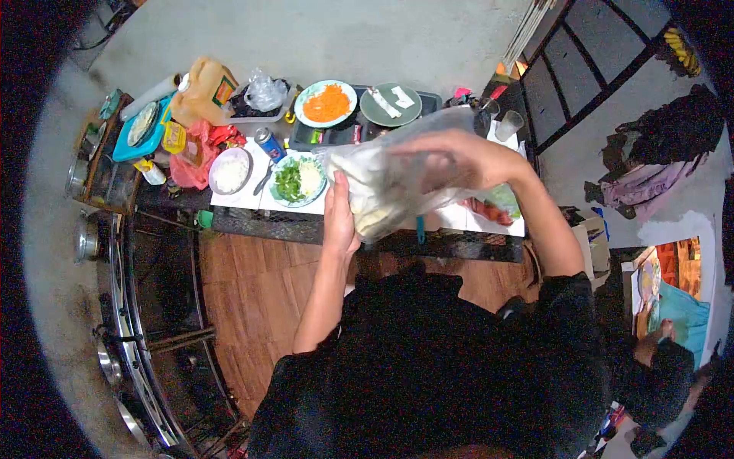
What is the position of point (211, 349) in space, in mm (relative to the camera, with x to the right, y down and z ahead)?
(-1285, 890, 1244)

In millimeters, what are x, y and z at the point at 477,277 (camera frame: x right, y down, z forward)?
(650, 320, 1507)

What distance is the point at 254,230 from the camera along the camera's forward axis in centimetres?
77.6

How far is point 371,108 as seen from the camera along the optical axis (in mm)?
717

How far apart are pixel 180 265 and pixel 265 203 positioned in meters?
1.228

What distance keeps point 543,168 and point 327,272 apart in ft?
6.496

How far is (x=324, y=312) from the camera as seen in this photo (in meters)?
0.376

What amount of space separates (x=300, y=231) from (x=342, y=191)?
1.732ft

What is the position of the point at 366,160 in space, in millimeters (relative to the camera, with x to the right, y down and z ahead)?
(-23, -99, 317)

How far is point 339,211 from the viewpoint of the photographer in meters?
0.331

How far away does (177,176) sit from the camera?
66.7 cm

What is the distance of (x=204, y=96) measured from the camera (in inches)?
22.76

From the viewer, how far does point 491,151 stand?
0.796ft

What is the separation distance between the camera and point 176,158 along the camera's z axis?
63.9cm

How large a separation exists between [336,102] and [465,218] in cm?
61.1

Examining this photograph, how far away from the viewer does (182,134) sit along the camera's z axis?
623 millimetres
